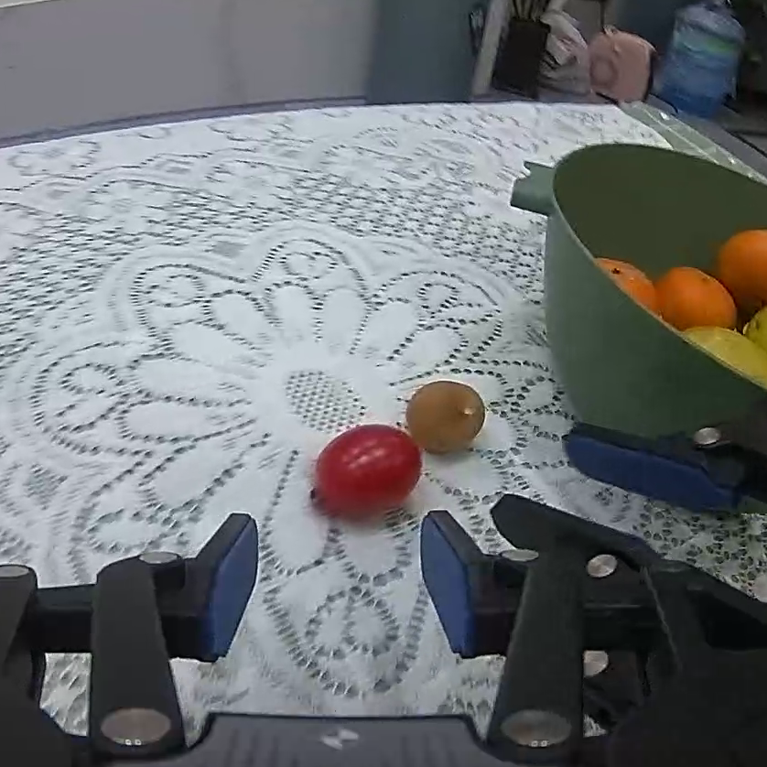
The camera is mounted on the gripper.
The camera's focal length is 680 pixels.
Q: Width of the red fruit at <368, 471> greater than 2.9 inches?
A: no
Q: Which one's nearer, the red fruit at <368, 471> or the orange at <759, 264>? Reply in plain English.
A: It looks like the red fruit is nearer.
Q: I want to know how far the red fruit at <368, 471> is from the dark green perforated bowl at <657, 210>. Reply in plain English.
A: It's about 9 inches.
